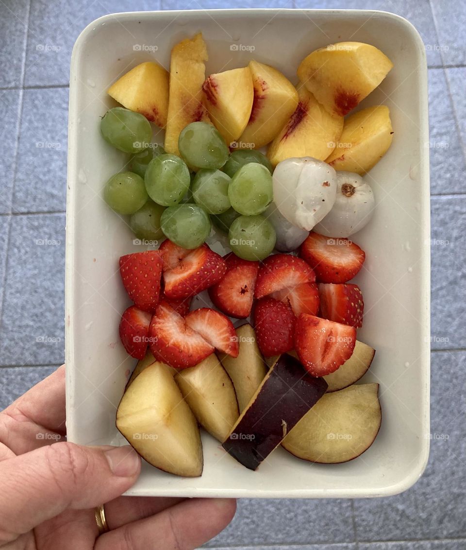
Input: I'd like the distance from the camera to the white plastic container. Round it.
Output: I'd say 14 inches.
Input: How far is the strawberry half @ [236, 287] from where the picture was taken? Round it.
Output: 14 inches or so.
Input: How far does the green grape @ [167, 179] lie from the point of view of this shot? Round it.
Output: 13 inches, roughly.
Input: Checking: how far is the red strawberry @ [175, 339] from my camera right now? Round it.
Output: Around 13 inches.
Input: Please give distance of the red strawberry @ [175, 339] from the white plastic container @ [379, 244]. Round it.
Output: Estimated: 4 inches.
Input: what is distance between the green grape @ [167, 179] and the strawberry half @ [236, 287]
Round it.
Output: Approximately 2 inches.
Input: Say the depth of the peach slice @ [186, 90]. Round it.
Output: Approximately 14 inches.
